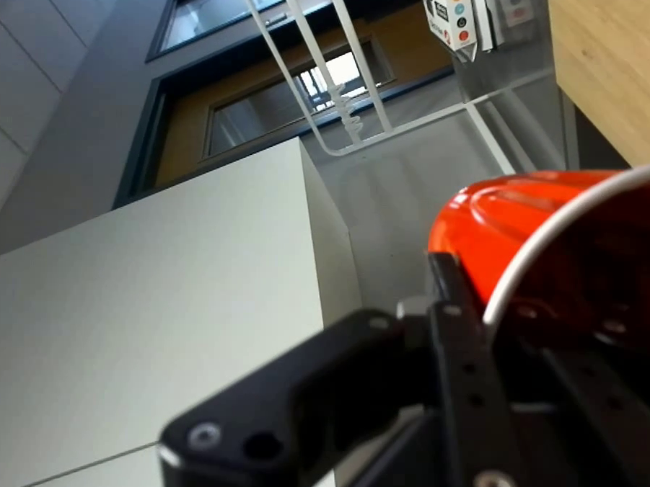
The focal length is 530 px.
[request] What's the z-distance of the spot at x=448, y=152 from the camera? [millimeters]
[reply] 2088 mm
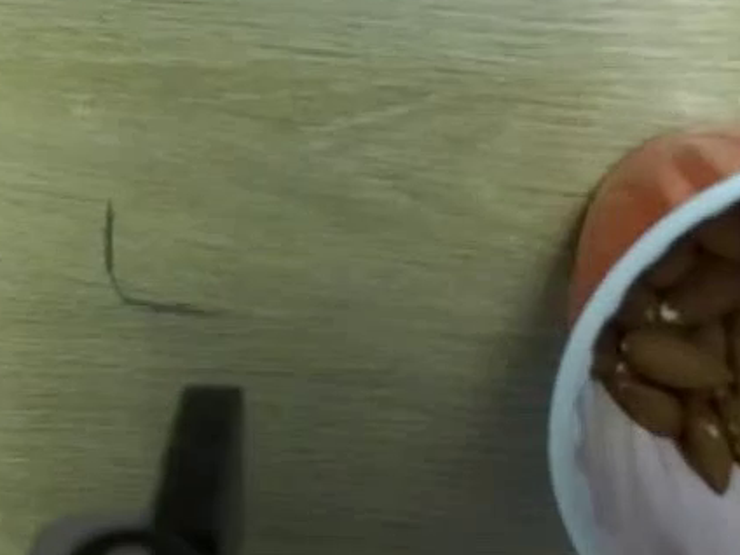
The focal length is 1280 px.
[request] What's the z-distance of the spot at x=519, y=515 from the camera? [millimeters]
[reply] 342 mm
